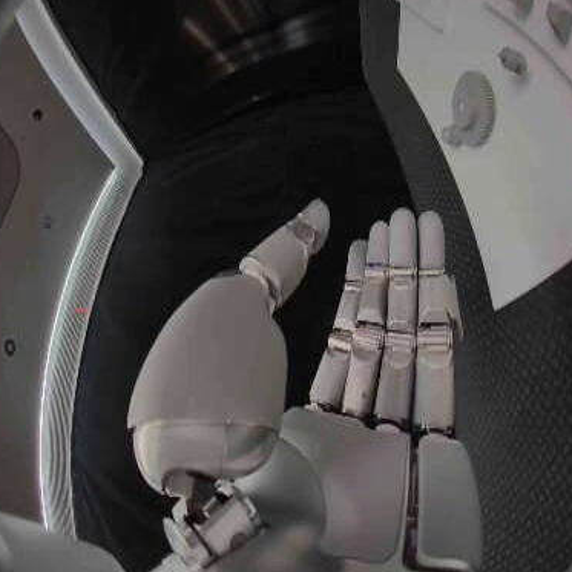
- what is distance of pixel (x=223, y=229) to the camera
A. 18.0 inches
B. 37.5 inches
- B
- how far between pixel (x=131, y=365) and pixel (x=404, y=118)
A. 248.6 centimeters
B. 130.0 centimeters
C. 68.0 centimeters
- B
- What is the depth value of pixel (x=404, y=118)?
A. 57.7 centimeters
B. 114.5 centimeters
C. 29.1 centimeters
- C
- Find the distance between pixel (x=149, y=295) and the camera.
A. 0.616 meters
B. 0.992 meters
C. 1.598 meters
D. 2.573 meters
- B
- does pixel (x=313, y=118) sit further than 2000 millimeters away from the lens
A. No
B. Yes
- A
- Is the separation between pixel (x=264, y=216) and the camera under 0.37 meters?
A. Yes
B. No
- B
